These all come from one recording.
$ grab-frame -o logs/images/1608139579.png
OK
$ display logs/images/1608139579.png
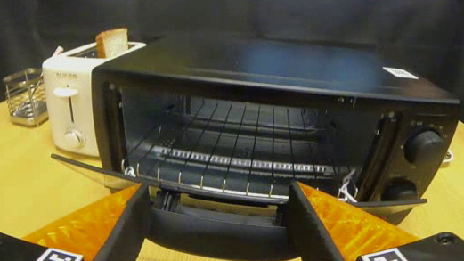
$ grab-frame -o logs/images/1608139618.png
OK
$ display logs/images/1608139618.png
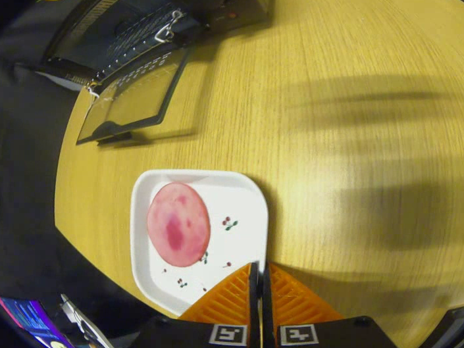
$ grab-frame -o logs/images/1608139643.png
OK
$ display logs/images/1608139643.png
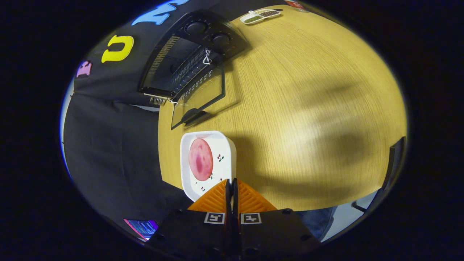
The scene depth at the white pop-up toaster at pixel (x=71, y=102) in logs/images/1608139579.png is 35.6 centimetres.
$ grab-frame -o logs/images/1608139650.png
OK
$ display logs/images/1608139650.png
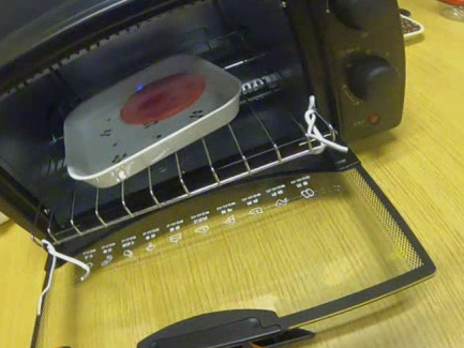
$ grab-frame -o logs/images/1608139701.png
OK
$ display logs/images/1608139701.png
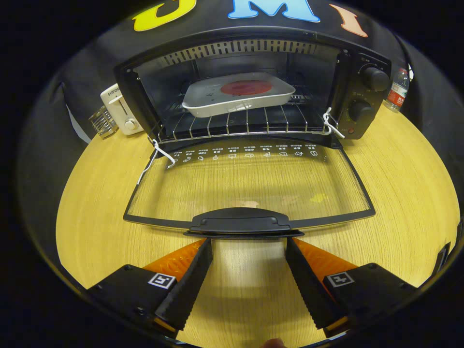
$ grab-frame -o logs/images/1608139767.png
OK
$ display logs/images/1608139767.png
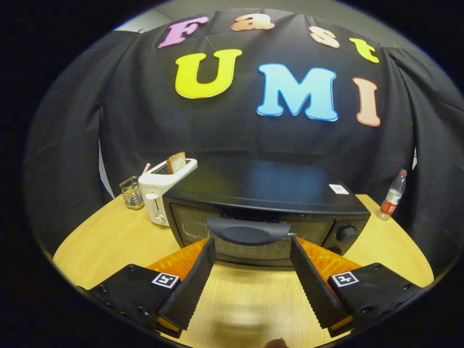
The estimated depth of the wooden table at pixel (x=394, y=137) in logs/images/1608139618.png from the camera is 12.5 centimetres.
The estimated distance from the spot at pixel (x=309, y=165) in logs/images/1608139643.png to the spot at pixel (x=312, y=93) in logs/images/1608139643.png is 13.6 centimetres.
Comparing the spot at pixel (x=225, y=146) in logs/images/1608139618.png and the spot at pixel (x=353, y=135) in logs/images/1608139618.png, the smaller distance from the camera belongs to the spot at pixel (x=353, y=135) in logs/images/1608139618.png.
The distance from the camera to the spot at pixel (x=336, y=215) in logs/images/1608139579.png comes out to 11.8 centimetres.
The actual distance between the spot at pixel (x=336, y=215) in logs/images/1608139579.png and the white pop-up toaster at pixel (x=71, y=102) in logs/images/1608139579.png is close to 36.8 centimetres.
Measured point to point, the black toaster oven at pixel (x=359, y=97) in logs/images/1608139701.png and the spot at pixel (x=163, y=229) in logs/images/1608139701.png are 32.0 centimetres apart.
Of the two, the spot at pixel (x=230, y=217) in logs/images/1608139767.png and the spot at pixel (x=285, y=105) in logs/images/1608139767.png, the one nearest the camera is the spot at pixel (x=230, y=217) in logs/images/1608139767.png.
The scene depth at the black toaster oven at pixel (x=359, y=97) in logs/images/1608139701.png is 12.3 centimetres.
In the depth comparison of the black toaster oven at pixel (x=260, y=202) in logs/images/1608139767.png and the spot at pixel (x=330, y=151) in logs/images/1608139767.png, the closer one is the black toaster oven at pixel (x=260, y=202) in logs/images/1608139767.png.
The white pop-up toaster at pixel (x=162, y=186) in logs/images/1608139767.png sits 30.4 centimetres from the camera.
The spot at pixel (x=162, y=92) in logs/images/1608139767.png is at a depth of 66.2 centimetres.
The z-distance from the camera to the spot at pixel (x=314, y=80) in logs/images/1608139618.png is 16.6 centimetres.
